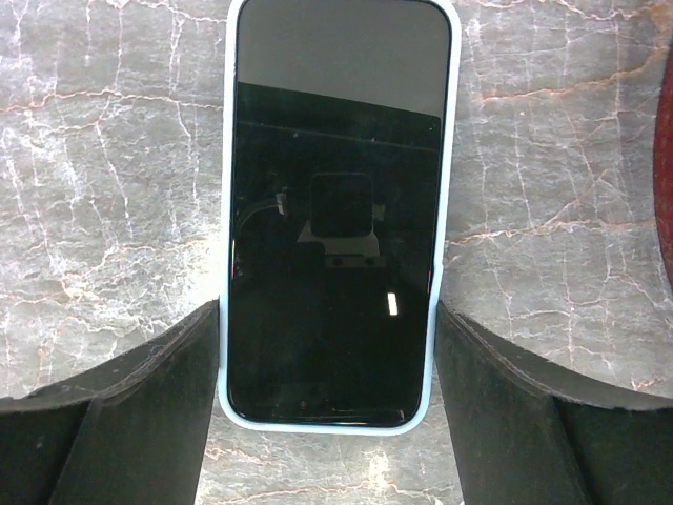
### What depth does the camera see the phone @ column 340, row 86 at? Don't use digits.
one hundred thirty-four millimetres

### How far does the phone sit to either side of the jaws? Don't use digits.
right: four millimetres

